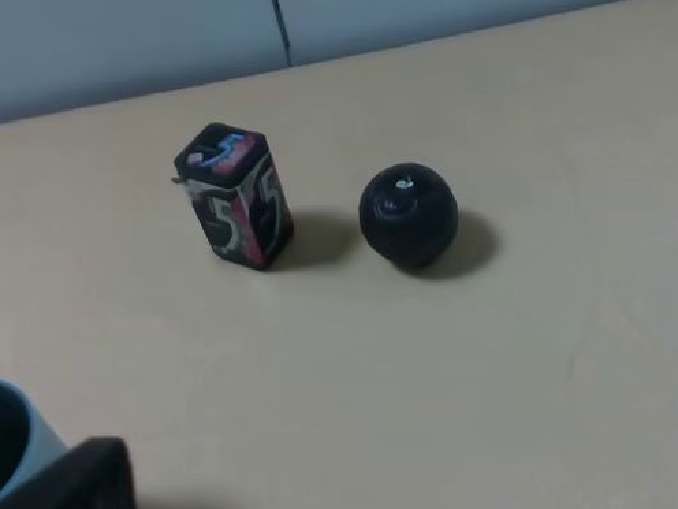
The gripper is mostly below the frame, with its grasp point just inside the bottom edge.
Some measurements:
Looking at the image, how far left or right of the fingertips is the ball at <410, 215>?
Answer: left 0.008 m
how far do the fingers have to go forward to get to the ball at <410, 215>
Answer: roughly 0.346 m
